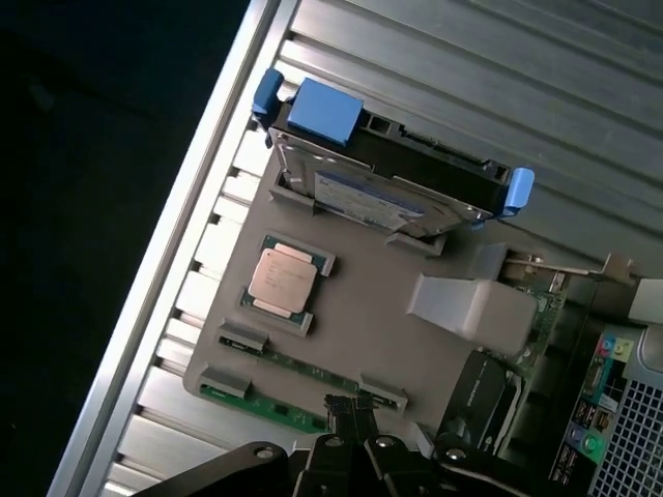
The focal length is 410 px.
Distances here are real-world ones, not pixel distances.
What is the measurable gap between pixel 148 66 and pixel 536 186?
46.16 inches

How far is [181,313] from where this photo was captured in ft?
1.05

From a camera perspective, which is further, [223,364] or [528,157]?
[528,157]

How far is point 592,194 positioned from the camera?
0.33 metres

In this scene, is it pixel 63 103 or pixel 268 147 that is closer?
pixel 268 147

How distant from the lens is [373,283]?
12.26 inches

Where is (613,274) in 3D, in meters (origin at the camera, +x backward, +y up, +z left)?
(-0.198, -0.011, -0.139)

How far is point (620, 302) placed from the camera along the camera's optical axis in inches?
11.08

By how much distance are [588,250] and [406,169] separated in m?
0.24

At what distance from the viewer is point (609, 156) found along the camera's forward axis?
0.33 m

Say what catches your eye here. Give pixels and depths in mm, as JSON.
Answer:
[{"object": "thin strip", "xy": [312, 371], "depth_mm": 303}, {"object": "blue label", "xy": [378, 197], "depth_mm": 207}, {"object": "processor chip", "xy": [282, 283], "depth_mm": 296}]

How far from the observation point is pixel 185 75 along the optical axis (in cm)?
115.3

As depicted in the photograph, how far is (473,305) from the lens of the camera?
17.9 centimetres

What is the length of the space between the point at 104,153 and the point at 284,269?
3.537ft

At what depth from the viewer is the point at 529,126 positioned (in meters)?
0.33

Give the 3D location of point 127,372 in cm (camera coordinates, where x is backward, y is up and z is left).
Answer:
(-31.6, -9.3, 15.8)

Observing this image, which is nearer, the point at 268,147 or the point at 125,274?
the point at 268,147

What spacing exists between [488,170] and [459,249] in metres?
0.15
